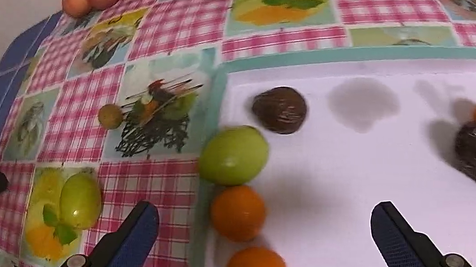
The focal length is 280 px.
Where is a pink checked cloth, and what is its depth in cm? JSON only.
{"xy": [170, 179], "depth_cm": 20.4}
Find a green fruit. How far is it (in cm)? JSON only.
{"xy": [234, 155], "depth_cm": 16.0}
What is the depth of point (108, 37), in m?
0.318
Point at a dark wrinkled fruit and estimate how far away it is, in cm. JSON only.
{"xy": [280, 109], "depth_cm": 17.9}
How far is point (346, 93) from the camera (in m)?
0.206
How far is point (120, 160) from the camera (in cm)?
22.3
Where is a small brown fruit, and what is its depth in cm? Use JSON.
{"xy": [111, 115], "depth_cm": 22.9}
